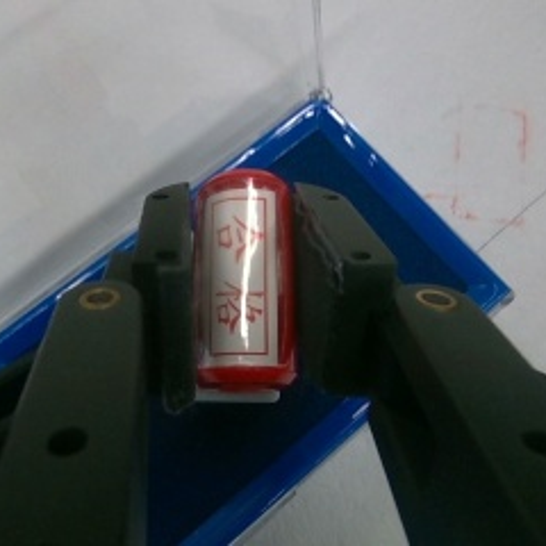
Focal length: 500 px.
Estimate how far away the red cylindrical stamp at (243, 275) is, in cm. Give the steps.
Actual span ≈ 4.8 cm
Edge pixels: (241, 169), (247, 389)
Span in pixels = √((247 − 241)² + (389 − 169)²) = 220 px
Distance from the camera = focal length × actual span ÷ span in pixels = 500 × 4.8 ÷ 220 = 10.9 cm
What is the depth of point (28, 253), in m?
0.161
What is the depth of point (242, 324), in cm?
10.0
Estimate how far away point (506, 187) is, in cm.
16.5
